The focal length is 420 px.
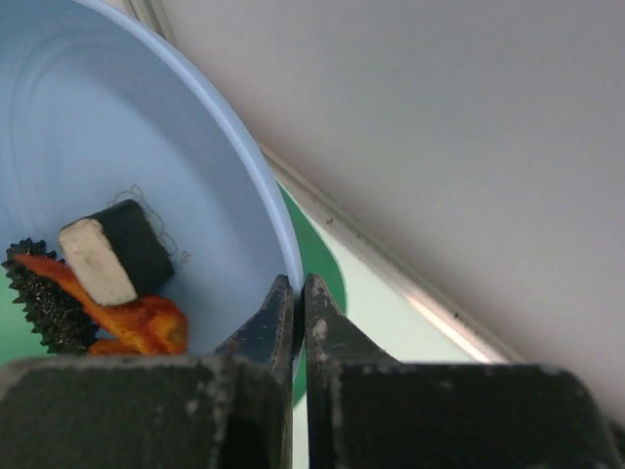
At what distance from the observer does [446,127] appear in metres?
0.296

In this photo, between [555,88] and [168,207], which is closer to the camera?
[168,207]

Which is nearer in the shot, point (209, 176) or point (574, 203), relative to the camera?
point (209, 176)

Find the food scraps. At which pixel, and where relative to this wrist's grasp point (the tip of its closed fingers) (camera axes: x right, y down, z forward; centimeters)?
(114, 283), offset (-8.3, 0.4, 3.2)

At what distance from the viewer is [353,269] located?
49.4cm

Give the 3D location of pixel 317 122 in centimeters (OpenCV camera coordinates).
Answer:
(0.5, -11.2, 42.2)

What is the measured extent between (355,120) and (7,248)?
0.905 ft

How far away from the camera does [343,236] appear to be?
510 millimetres

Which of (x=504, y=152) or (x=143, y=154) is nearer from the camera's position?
(x=143, y=154)

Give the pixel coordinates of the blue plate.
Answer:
[80,146]

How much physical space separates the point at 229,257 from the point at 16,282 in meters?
0.117

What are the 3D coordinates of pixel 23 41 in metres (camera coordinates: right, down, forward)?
(-0.116, -0.077, 0.164)

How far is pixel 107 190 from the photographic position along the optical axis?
19.4cm

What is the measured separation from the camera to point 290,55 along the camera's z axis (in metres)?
0.364

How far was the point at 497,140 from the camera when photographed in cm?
27.1

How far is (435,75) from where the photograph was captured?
0.875 feet

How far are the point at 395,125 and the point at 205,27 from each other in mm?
239

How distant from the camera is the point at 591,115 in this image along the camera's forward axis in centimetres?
21.3

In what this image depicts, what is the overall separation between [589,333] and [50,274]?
409 mm
